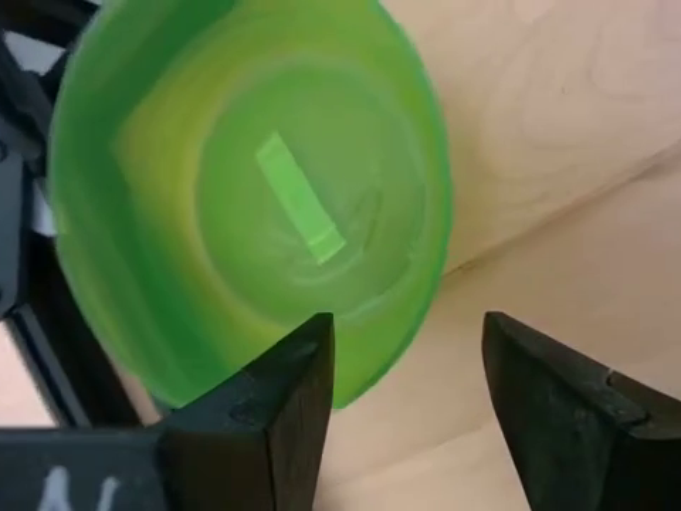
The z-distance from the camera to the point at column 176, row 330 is 156 millimetres.
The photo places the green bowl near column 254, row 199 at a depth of 159 millimetres.
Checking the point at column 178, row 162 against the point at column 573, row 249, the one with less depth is the point at column 573, row 249.
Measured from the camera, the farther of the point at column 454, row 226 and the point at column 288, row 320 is the point at column 288, row 320.
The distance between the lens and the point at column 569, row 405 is 67 millimetres.
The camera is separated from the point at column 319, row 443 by 88 millimetres.
